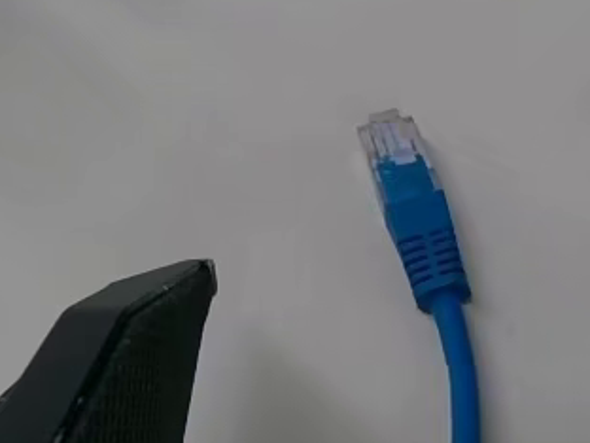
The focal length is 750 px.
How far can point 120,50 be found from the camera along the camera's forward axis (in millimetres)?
180

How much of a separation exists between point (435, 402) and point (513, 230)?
0.04 metres

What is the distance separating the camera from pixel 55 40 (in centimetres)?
18.4

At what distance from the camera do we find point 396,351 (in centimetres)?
12.5

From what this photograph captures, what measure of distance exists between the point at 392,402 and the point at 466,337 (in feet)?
0.05

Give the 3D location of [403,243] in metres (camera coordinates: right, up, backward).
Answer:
(0.019, -0.004, -0.131)

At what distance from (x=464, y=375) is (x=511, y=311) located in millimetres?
17

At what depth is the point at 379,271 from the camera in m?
0.14

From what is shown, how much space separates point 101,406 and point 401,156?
0.09 m

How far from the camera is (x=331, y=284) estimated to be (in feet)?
0.44

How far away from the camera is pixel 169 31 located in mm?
181

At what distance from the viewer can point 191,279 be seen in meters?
0.10

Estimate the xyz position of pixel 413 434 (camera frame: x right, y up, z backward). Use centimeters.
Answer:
(1.8, -3.3, -11.5)

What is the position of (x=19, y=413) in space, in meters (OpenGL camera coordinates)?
(-0.023, -0.016, -0.067)

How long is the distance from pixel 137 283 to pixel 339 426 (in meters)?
0.04

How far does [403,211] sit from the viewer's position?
0.13 m

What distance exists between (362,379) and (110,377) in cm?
6.0

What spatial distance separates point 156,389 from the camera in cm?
8.1
